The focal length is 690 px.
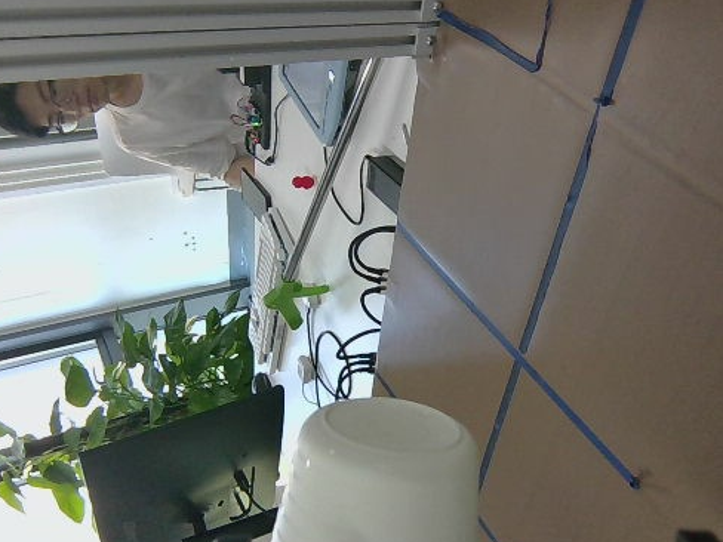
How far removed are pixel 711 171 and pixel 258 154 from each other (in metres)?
1.080

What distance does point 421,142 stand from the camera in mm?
710

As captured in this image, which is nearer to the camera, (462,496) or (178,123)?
(462,496)

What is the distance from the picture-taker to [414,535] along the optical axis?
0.600ft

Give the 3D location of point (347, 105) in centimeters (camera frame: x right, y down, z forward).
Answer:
(-1.9, -23.1, 98.1)

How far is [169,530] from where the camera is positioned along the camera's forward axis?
119.5cm

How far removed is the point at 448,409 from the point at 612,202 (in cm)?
36.3

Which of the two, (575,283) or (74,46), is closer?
(74,46)

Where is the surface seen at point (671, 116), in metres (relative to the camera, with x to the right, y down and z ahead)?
(0.199, -0.099, 0.433)

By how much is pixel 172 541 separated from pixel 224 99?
98.8 centimetres

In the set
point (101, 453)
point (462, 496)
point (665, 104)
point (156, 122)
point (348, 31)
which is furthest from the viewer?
point (156, 122)

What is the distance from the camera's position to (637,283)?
485 millimetres

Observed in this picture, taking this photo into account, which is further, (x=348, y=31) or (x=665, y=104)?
(x=348, y=31)

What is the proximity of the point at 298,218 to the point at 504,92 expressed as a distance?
750 millimetres

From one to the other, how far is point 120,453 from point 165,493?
147 mm

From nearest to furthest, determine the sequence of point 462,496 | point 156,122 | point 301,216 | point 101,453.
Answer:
point 462,496, point 101,453, point 301,216, point 156,122

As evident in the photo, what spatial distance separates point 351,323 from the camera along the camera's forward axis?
45.74 inches

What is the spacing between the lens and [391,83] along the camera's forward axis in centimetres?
88.5

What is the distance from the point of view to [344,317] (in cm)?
118.3

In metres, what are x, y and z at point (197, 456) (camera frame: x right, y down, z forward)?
(-0.262, 0.299, 1.114)

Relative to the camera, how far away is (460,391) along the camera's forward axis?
746 millimetres

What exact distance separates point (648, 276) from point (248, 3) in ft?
1.194

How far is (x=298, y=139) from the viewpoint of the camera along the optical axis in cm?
120.2
